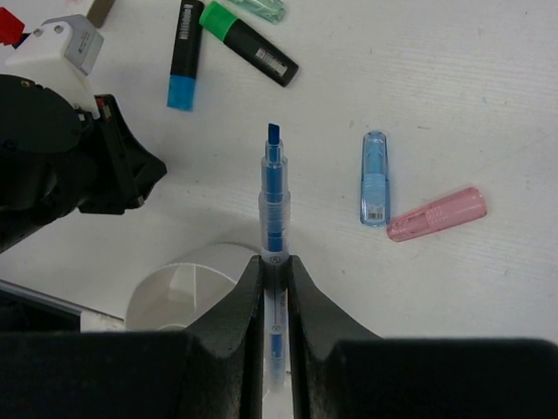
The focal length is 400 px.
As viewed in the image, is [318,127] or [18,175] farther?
[318,127]

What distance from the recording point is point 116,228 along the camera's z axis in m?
0.466

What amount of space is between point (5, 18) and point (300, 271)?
29.7 centimetres

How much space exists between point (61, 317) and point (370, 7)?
0.503m

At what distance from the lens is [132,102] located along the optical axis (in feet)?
1.409

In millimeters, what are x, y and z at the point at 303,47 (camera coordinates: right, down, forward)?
(22, -150, 365)

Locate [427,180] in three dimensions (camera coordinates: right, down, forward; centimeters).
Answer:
(13.3, -2.6, 35.2)

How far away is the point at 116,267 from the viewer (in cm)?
47.6

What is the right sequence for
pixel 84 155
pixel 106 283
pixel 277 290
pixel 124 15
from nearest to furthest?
pixel 277 290 → pixel 84 155 → pixel 124 15 → pixel 106 283

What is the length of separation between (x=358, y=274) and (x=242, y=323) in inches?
12.43

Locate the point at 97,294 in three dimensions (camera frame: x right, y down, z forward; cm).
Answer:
(-22.7, 10.7, 49.2)

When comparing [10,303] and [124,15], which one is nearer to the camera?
[124,15]

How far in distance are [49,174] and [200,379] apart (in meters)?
0.255

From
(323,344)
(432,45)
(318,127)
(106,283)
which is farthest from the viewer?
(106,283)

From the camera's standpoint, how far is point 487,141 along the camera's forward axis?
33.2cm

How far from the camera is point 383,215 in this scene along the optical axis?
1.171 feet

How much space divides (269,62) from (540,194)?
26.1cm

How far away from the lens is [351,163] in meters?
0.370

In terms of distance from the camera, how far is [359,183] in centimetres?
37.1

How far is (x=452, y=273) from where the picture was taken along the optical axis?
35.9 centimetres

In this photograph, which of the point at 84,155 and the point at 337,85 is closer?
the point at 84,155

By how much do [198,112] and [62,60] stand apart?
0.153 m

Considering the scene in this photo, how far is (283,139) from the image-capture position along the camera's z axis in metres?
0.386
